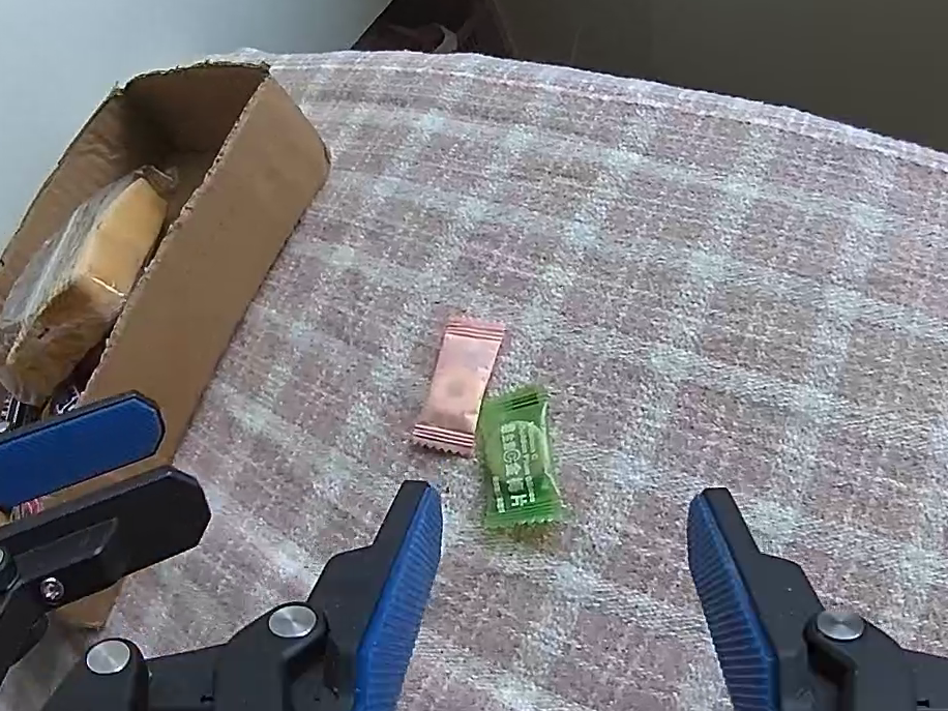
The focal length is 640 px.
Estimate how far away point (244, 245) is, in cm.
24.7
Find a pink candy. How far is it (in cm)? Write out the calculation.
Location: (461, 387)
Edges: (440, 451), (475, 319)
Size in pixels = √((475 − 440)² + (451 − 319)²) = 137 px
Real size ≈ 4.9 cm
Distance from the camera = focal length × real size ÷ size in pixels = 640 × 4.9 ÷ 137 = 22.9 cm
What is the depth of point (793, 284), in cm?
20.6
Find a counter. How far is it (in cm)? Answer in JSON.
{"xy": [864, 307], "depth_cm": 19.6}
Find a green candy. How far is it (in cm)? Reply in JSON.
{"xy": [517, 460], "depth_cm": 19.9}
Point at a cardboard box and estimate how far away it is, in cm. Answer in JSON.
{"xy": [212, 266], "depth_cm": 23.1}
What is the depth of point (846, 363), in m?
0.190
